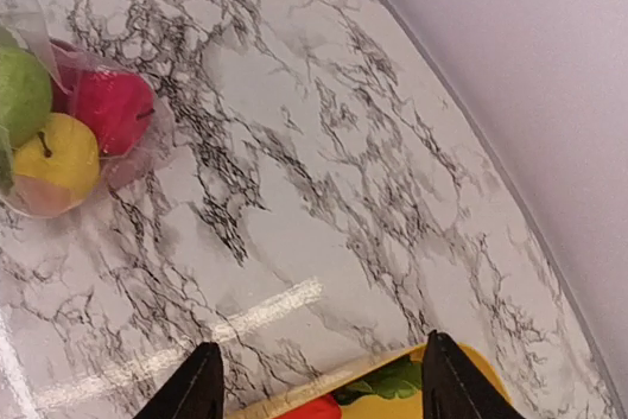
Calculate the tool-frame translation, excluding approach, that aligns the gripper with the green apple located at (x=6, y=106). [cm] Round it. left: 20 centimetres, up: 2 centimetres
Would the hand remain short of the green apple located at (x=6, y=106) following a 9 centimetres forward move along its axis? yes
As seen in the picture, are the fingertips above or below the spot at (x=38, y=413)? above
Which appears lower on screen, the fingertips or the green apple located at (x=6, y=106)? the fingertips
